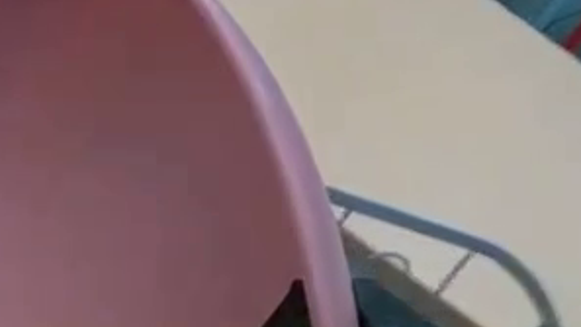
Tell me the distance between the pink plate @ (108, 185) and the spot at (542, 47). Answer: 40.2 inches.
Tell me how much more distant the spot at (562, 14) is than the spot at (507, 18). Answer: 74.4 inches.
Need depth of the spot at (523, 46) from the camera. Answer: 40.1 inches.
